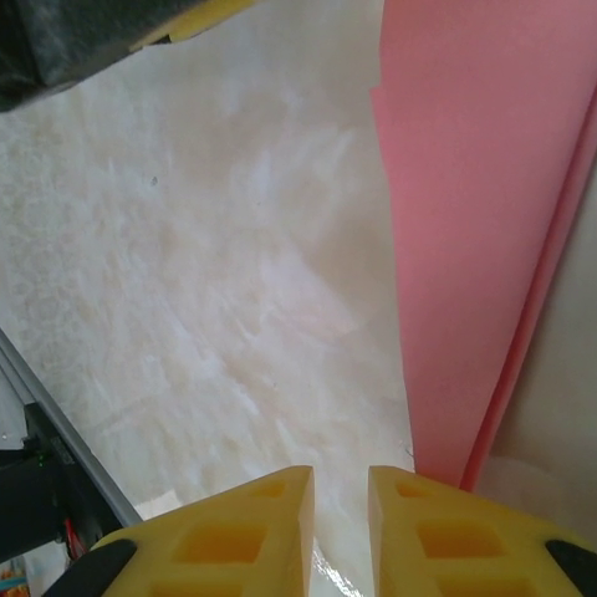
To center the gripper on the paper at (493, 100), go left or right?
right
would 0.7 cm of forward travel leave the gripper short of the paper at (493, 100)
yep
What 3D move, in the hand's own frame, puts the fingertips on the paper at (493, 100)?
right by 2.5 cm, then up by 6.8 cm, then forward by 1.8 cm
